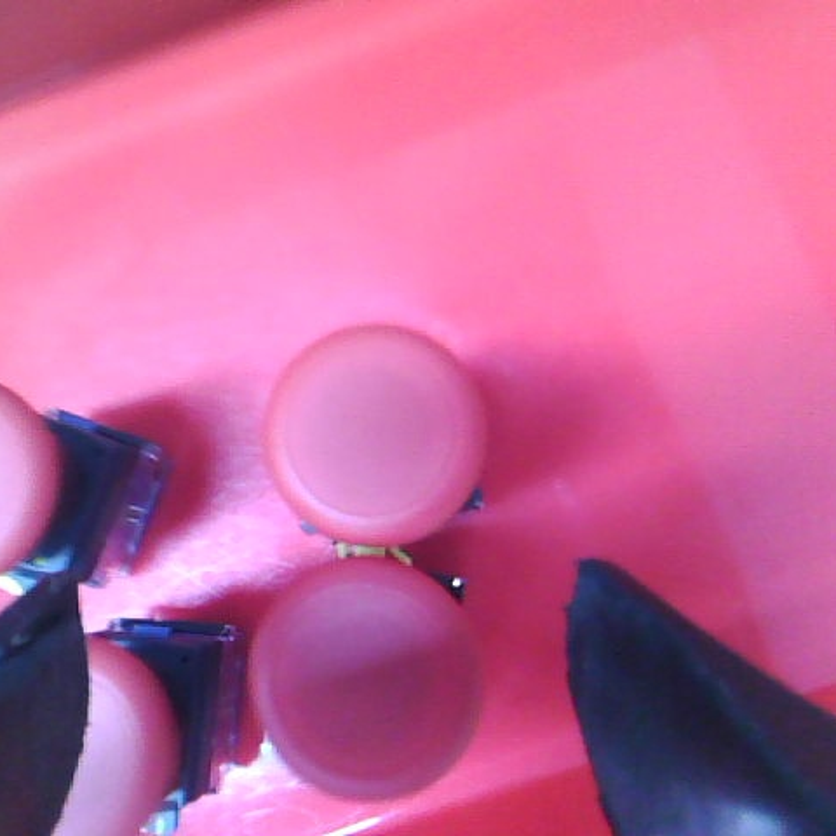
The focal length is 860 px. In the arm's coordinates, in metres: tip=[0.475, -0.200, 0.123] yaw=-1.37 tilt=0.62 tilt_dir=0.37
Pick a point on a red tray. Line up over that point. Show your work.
Red tray: pixel (296, 194)
Where the gripper would land: (361, 630)
Error right in the image ≈ -0.022 m
Error up in the image ≈ 0.115 m
Image right, in the arm's axes = (cos(yaw), sin(yaw)) = (cos(-1.37), sin(-1.37)) = (0.199, -0.980)
Image up, in the arm's axes = (-sin(yaw), cos(yaw)) = (0.980, 0.199)
Move = error right · image right + error up · image up = -0.022 · (0.199, -0.980) + 0.115 · (0.980, 0.199) = (0.108, 0.044) m
Target = tip + move = (0.475, -0.200) + (0.108, 0.044) = (0.583, -0.156) m
Length of the move = √(0.108² + 0.044²) = 0.117 m
Lined up to begin with (within 0.02 m)? 0.117 ≥ 0.02, so no
